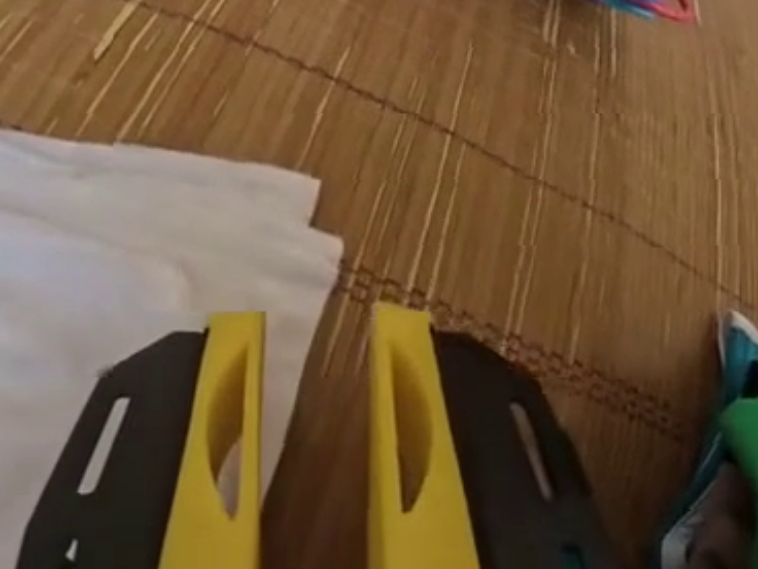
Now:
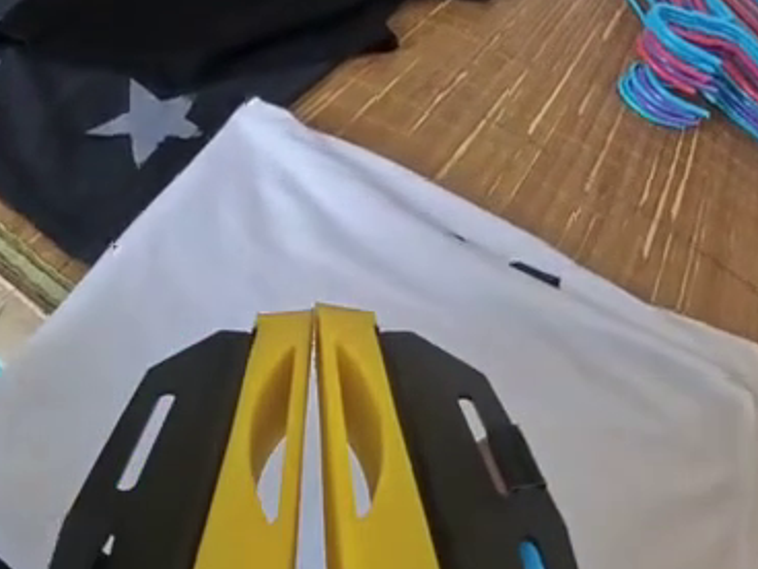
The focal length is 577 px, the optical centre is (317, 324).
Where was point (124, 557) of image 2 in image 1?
on the gripper
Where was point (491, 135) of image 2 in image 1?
out of view
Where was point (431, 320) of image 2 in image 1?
out of view
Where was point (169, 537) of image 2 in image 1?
on the gripper
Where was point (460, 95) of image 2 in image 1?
out of view
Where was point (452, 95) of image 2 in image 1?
out of view
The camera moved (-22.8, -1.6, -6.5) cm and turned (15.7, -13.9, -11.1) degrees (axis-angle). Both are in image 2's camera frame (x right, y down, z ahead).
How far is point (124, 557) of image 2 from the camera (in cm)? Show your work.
Same point in image 1: it moves with the camera, so can't triangulate
Depth by eye ≈ 6.9 cm
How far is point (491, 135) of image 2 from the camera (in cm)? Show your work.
Same point in image 1: out of view, so can't triangulate
Depth by eye ≈ 37.1 cm
